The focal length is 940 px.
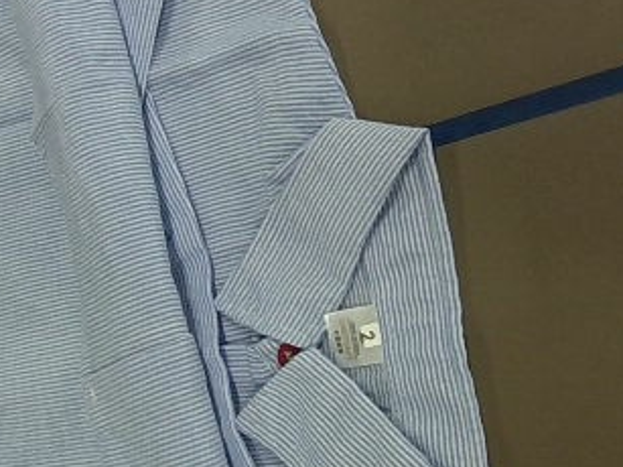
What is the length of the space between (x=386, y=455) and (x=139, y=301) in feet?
0.464

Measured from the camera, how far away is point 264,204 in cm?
43.2

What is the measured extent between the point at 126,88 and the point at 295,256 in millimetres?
127

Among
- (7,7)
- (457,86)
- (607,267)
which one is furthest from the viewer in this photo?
(7,7)

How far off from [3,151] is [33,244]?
0.180 feet

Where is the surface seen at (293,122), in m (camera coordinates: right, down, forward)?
(-0.008, -0.050, 0.427)

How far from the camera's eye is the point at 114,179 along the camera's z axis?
1.515 feet

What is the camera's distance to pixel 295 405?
42.2 centimetres

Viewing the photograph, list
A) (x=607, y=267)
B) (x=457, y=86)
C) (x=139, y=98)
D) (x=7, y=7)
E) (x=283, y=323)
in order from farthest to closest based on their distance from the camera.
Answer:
(x=7, y=7), (x=139, y=98), (x=283, y=323), (x=457, y=86), (x=607, y=267)

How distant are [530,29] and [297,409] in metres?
0.189

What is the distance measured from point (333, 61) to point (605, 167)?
0.417 feet

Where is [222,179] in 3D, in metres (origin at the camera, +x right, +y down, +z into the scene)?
(-0.043, -0.025, 0.446)

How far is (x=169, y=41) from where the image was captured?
46.7 centimetres

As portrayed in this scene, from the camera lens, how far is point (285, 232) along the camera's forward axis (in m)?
0.426

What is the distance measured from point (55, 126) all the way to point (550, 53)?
0.818ft

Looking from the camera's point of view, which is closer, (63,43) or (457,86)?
(457,86)

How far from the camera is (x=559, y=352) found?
0.371 meters

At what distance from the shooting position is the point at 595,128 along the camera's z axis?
370 mm

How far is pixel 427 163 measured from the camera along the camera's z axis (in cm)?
39.5

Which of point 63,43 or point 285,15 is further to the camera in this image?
point 63,43

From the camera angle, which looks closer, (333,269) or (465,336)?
(465,336)

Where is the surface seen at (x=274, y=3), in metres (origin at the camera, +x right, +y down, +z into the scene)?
(-0.017, -0.105, 0.437)

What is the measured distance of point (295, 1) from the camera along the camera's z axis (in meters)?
0.431
